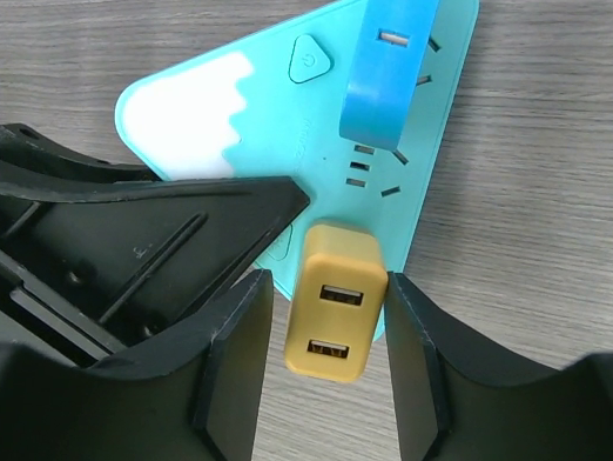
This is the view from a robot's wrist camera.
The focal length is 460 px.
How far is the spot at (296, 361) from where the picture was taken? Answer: 138 millimetres
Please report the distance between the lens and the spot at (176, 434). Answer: 64 millimetres
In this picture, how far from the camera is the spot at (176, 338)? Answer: 90 millimetres
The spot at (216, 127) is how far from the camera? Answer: 159 millimetres
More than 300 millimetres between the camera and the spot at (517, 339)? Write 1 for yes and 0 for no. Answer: 0
